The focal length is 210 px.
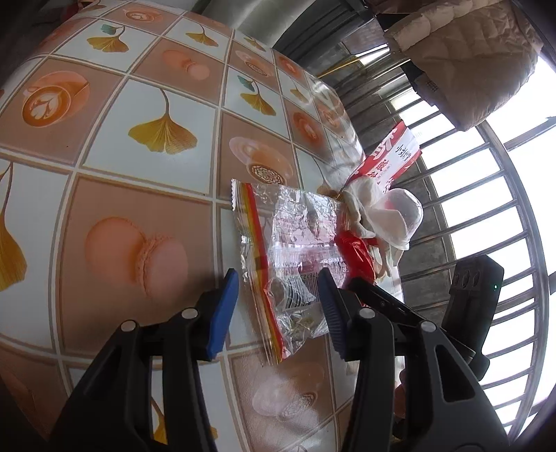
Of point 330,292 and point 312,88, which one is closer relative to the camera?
point 330,292

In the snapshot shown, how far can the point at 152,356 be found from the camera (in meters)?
0.06

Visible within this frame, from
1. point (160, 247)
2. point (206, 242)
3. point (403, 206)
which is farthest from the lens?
point (403, 206)

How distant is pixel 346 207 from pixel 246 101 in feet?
0.55

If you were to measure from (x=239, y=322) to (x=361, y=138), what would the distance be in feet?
4.36

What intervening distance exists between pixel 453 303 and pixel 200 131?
0.30 m

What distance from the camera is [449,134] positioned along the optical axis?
2.428 ft

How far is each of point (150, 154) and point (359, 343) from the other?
0.15m

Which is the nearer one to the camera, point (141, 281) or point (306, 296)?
point (141, 281)

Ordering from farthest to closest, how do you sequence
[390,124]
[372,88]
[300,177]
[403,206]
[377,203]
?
[372,88] → [390,124] → [377,203] → [403,206] → [300,177]

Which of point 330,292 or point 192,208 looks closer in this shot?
point 330,292

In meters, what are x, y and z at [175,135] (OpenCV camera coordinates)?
(-0.075, -0.063, 0.132)

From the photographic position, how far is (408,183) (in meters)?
0.96

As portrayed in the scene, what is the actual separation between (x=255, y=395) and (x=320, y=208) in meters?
0.18

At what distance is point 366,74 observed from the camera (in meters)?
1.22

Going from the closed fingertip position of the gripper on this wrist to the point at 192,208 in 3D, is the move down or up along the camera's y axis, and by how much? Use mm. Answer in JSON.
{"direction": "up", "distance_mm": 43}

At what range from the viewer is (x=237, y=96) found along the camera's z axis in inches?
7.84

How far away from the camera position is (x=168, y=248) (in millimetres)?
107

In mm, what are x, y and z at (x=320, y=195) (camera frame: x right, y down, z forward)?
(45, -29, 226)

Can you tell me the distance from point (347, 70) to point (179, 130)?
162.8 cm

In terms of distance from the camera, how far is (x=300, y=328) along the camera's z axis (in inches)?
5.84

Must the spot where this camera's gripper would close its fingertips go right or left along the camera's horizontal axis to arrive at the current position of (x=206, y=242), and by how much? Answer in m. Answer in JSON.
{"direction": "left", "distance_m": 0.044}

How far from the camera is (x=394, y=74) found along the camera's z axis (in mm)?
1050

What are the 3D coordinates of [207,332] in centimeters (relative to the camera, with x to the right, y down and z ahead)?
(-2.8, 4.2, 7.1)

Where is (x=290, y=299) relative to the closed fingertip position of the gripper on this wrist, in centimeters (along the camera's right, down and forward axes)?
(0.9, 2.2, 1.7)

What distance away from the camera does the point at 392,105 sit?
42.51 inches

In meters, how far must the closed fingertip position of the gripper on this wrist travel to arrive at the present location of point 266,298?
0.02
